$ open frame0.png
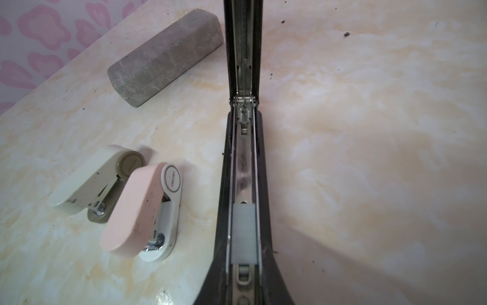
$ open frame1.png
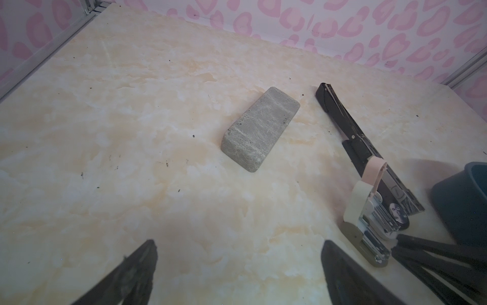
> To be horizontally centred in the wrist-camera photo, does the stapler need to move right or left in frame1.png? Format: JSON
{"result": "left"}
